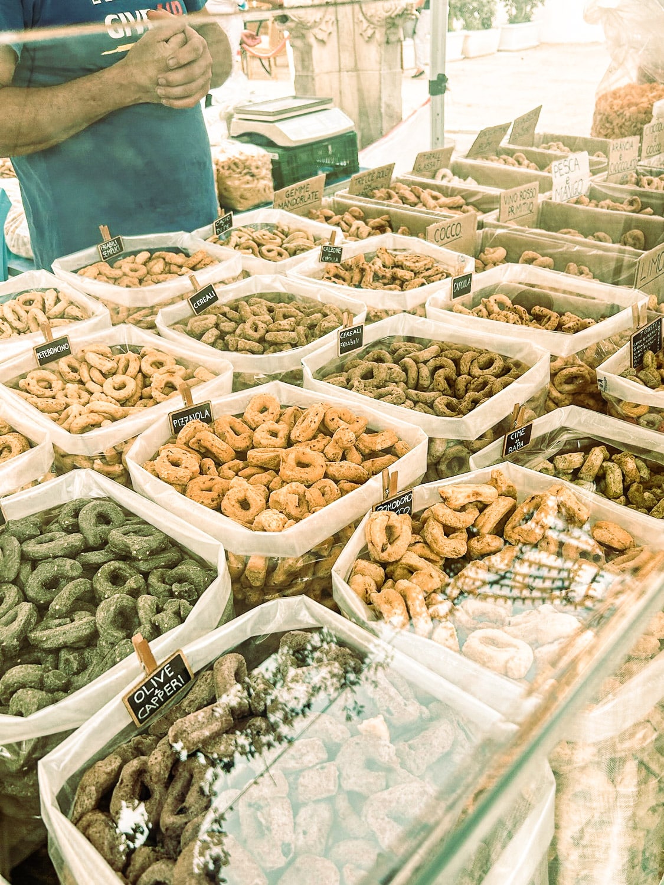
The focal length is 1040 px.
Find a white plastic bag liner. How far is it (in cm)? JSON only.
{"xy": [307, 525], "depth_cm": 123.8}
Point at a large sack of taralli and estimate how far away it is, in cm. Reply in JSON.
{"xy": [278, 479], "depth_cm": 133.0}
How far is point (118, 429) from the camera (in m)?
1.416
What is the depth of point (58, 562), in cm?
120.9
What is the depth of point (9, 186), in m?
1.846
